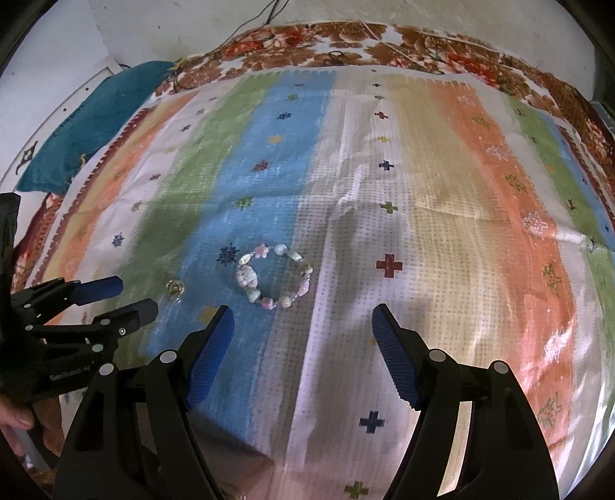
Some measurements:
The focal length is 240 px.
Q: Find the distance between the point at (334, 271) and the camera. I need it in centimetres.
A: Around 18.0 centimetres.
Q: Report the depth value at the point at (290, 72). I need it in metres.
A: Around 0.411 metres.
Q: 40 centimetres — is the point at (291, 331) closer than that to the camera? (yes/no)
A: Yes.
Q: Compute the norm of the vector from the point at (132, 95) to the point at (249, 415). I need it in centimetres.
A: Around 88.3 centimetres.
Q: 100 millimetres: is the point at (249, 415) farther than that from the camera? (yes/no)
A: Yes.
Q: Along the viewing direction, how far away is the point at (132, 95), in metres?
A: Around 0.478 metres.
